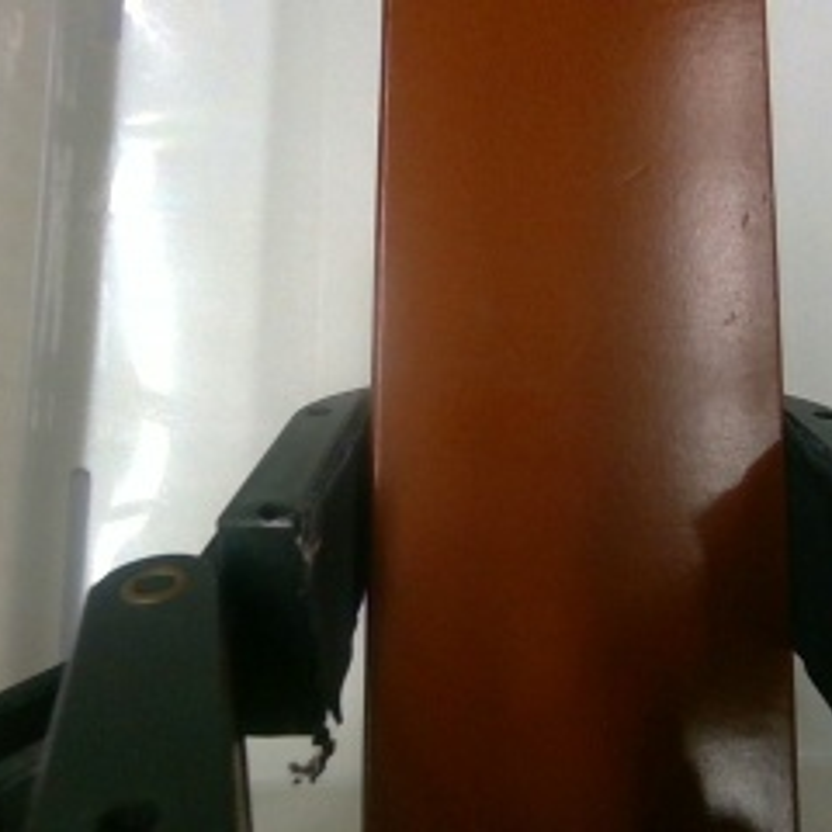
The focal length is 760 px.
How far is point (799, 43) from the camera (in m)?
0.157
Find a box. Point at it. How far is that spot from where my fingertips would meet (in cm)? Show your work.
Where the fingertips would meet: pixel (546, 473), depth ≈ 11.2 cm
Box: pixel (580, 417), depth ≈ 7.6 cm
Ahead = object depth - fingertip depth = 7.6 - 11.2 = -3.6 cm
Right of the fingertips ≈ 0.1 cm
Down from the fingertips ≈ -0.8 cm
Distance = sqrt(ahead^2 + right^2 + down^2) = sqrt((-3.6)^2 + 0.1^2 + (-0.8)^2) = 3.7 cm
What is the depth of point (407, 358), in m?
0.076
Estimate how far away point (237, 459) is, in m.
0.136
